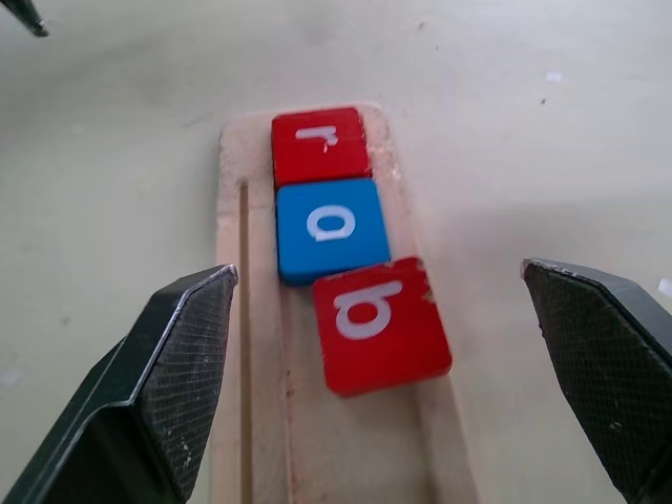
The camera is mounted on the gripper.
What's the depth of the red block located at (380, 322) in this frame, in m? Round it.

Estimated at 0.10 m.

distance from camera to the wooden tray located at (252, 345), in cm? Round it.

I'd estimate 11 cm.

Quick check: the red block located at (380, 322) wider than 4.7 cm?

nope

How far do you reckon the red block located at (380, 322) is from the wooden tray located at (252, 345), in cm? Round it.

I'd say 3 cm.

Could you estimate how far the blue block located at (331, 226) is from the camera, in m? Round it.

Roughly 0.12 m.

